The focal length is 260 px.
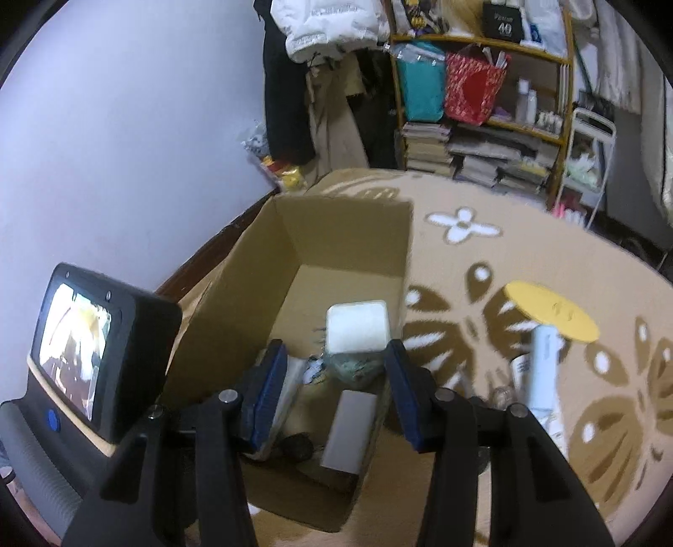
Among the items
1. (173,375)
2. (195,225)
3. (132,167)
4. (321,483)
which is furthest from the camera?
(195,225)

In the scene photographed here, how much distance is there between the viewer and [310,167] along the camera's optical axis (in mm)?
1042

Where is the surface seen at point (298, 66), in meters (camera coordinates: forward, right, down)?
(0.700, -0.140, -0.773)

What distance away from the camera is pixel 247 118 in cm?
94.2

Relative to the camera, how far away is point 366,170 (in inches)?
21.18

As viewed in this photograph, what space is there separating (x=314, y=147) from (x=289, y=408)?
1.014 metres

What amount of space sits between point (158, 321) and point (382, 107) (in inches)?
46.79

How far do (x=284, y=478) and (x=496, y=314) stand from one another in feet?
0.872

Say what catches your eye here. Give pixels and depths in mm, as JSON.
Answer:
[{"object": "yellow round disc", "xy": [551, 312], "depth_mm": 214}, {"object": "white tube", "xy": [545, 371], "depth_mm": 156}]

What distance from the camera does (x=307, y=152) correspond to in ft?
3.198

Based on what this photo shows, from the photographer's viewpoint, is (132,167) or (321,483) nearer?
(321,483)

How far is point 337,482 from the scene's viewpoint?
16.6 cm

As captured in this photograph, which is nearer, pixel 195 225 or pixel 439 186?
pixel 439 186

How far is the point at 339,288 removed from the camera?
0.978ft

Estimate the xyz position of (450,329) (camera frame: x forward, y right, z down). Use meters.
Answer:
(0.243, 0.115, 0.051)

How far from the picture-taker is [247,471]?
18.0 cm

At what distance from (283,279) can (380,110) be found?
1019mm

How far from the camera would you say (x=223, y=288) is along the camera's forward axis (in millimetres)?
199
